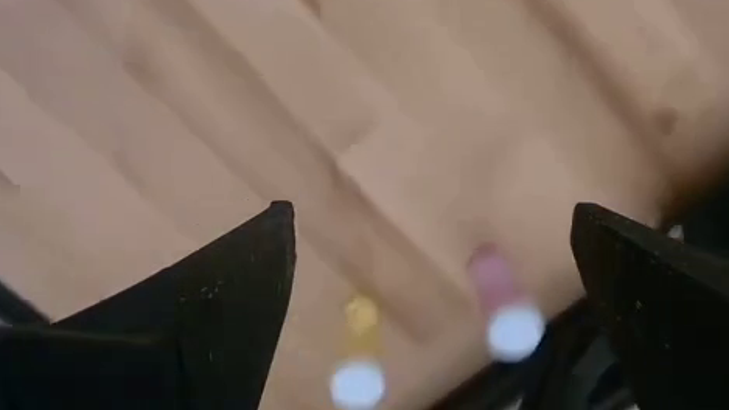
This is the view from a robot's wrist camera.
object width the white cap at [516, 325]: 0.026 metres
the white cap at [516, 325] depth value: 0.237 metres
